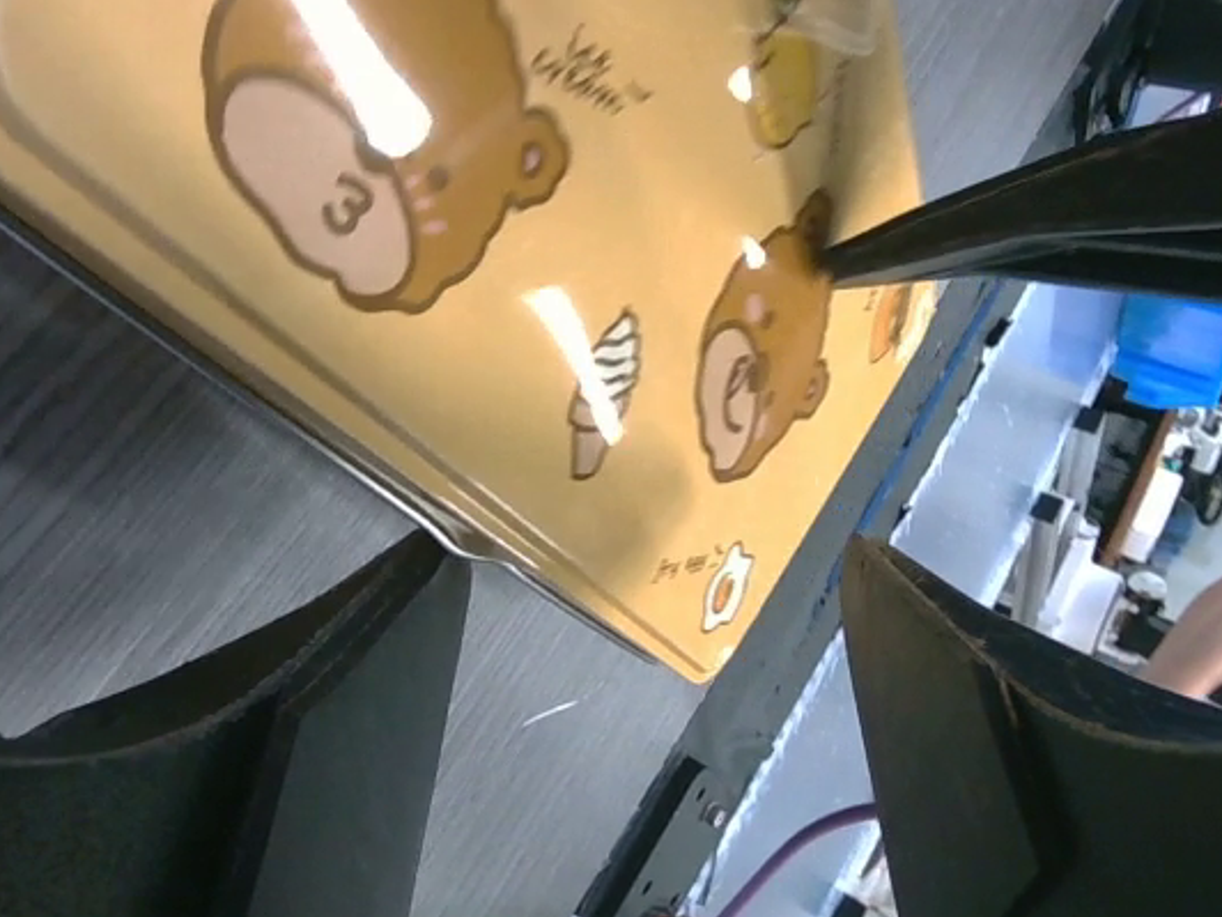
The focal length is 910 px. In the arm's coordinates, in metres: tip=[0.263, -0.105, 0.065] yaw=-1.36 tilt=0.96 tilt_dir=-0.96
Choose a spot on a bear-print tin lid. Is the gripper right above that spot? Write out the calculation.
Bear-print tin lid: pixel (481, 171)
Where the gripper would land: (645, 549)
Error right in the image ≈ -0.028 m
Error up in the image ≈ 0.068 m
Image right, in the arm's axes = (cos(yaw), sin(yaw)) = (cos(-1.36), sin(-1.36)) = (0.209, -0.978)
Image up, in the arm's axes = (-sin(yaw), cos(yaw)) = (0.978, 0.209)
Move = error right × image right + error up × image up = -0.028 × (0.209, -0.978) + 0.068 × (0.978, 0.209) = (0.061, 0.042) m
New position = tip + move = (0.263, -0.105) + (0.061, 0.042) = (0.324, -0.063) m
Distance to move = √(0.061² + 0.042²) = 0.074 m
Lined up (within 0.02 m)? 0.074 ≥ 0.02, so no
